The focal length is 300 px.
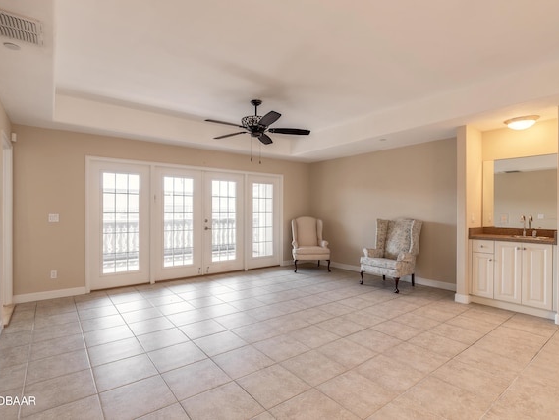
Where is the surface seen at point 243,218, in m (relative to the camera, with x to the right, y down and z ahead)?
(-0.78, 0.19, 6.44)

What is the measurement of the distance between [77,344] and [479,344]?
3.91m

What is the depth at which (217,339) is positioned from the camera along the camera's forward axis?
120 inches

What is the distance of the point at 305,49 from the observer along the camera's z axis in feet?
9.44

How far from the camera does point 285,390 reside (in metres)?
2.22

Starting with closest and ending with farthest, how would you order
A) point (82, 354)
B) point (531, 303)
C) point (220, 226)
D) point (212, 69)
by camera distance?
point (82, 354) < point (212, 69) < point (531, 303) < point (220, 226)

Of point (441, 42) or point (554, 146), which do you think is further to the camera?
point (554, 146)

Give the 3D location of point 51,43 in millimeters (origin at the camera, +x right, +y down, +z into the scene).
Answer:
(-1709, -1243, 2230)

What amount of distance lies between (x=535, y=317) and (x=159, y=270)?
550 cm

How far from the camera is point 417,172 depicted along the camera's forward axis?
18.0 feet

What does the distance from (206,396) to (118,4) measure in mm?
2916

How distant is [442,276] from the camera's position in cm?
513

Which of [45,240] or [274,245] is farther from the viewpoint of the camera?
[274,245]

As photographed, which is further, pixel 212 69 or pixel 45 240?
pixel 45 240

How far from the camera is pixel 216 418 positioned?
6.25 feet

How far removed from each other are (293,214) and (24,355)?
5424 mm

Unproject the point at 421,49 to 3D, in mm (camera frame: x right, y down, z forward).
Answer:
(1344, -1516, 2908)

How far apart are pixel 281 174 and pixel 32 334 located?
17.0 feet

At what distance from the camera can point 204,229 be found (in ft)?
19.3

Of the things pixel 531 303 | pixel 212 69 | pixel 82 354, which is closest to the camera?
pixel 82 354

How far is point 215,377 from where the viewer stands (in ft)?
7.78

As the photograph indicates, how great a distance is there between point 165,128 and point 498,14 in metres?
4.39

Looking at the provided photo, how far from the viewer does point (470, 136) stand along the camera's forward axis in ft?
14.4
